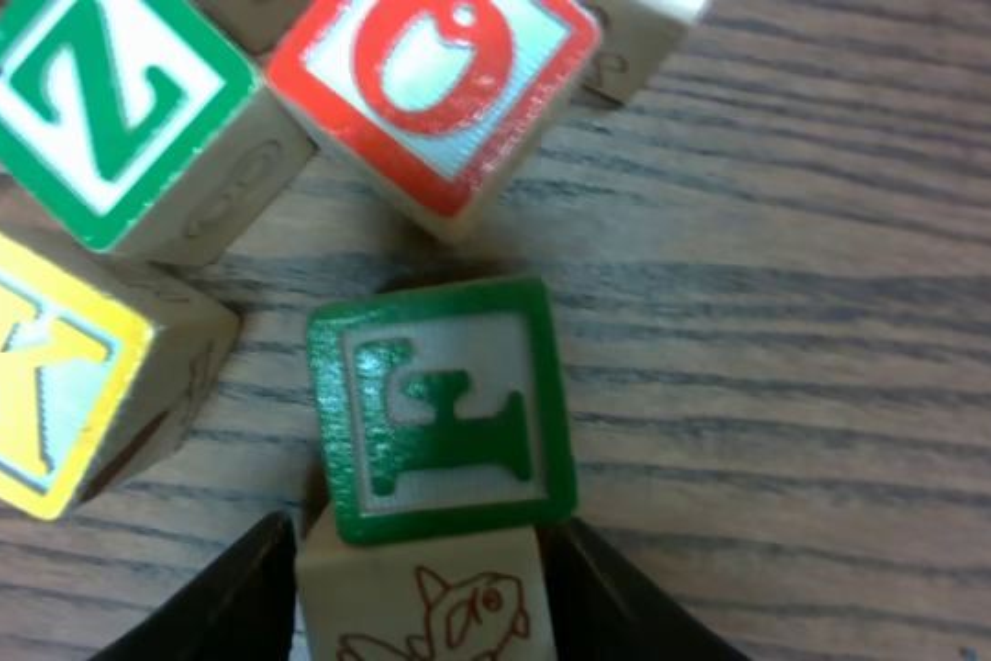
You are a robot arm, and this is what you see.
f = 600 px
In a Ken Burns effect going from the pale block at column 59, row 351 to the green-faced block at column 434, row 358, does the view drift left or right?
Right
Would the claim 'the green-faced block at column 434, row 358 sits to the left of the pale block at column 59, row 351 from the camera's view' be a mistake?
Yes
